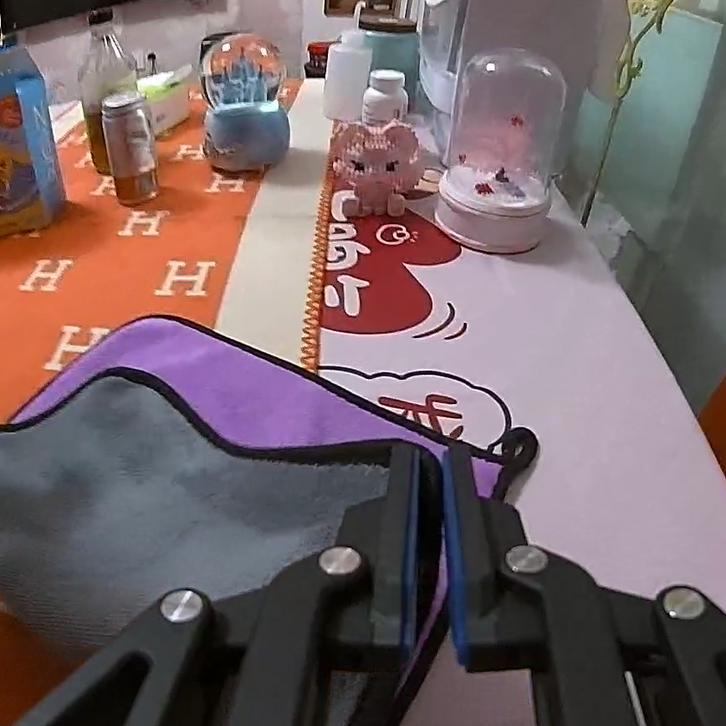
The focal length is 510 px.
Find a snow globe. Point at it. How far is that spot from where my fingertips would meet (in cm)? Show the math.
Where the fingertips would meet: pixel (432, 466), depth ≈ 12.9 cm
Snow globe: pixel (493, 204), depth ≈ 42.7 cm
Forward = object depth − fingertip depth = 42.7 − 12.9 = 29.8 cm
Right of the fingertips ≈ 5.5 cm
Down from the fingertips ≈ -14.0 cm
Total distance = √(forward² + right² + down²) = √(29.8² + 5.5² + (-14.0)²) = 33.4 cm
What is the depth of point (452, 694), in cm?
18.3
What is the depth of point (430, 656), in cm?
19.5
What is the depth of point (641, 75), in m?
0.515
